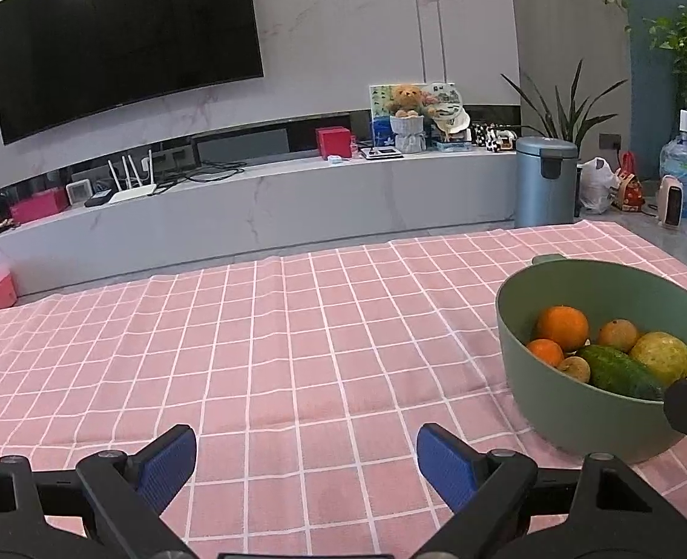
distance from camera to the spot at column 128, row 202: 1.60 m
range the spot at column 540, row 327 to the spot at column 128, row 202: 1.63 m
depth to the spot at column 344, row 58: 1.75 m
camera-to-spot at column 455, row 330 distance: 0.42 m
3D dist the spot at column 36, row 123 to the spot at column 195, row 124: 0.71 m
